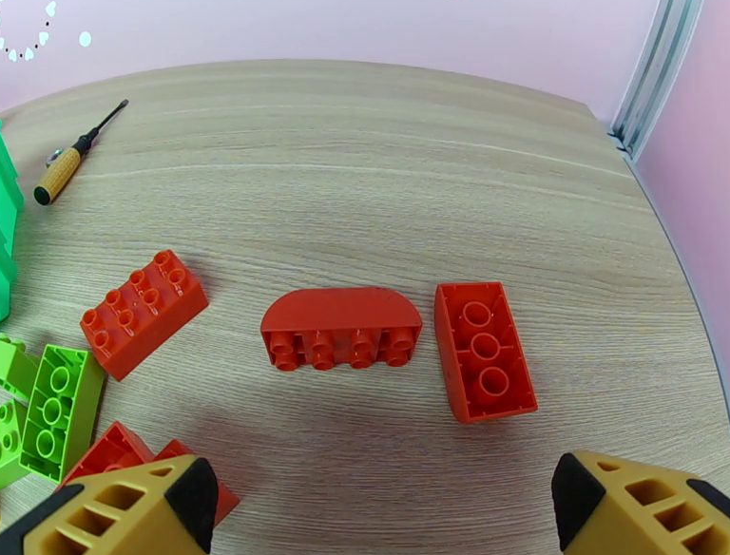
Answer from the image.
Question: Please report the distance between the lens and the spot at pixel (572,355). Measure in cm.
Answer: That's 18.3 centimeters.

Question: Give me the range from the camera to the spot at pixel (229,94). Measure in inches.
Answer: Estimated at 12.9 inches.

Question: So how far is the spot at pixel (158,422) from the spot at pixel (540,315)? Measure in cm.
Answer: My estimate is 19.6 centimeters.

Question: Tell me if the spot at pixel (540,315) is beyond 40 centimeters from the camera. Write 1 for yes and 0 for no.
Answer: 0

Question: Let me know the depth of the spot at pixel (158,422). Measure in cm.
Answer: It's about 15.1 centimeters away.

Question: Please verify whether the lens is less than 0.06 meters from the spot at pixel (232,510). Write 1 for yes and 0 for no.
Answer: 0

